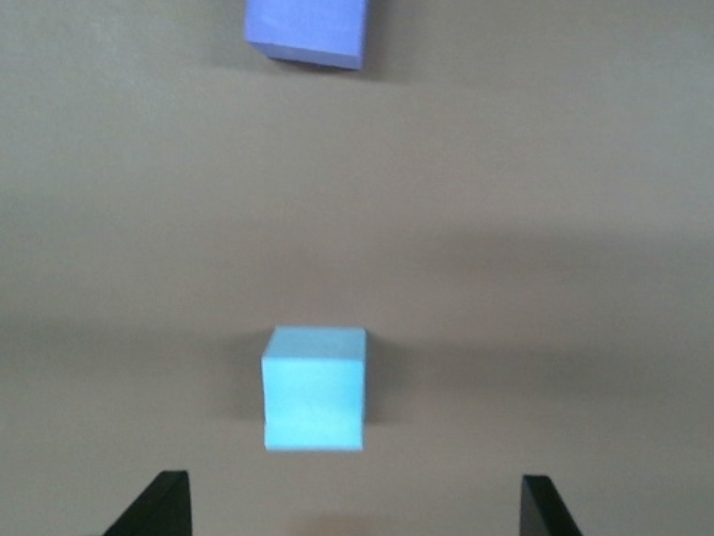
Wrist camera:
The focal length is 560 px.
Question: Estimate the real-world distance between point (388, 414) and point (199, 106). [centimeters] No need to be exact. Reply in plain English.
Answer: The actual distance between point (388, 414) and point (199, 106) is close to 25 centimeters.

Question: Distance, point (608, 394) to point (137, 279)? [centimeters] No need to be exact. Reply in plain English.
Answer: Between point (608, 394) and point (137, 279), the distance is 35 centimeters.

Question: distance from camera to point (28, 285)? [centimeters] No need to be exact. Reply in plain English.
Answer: In camera coordinates, point (28, 285) has a depth of 39 centimeters.

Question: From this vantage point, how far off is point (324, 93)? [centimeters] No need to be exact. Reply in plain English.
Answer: In this image, the depth of point (324, 93) is roughly 36 centimeters.

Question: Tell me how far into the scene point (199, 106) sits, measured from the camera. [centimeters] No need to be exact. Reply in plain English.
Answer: Point (199, 106) lies at roughly 37 centimeters from the camera.

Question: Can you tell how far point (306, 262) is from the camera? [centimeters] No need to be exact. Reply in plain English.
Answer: The scene depth at point (306, 262) is 39 centimeters.

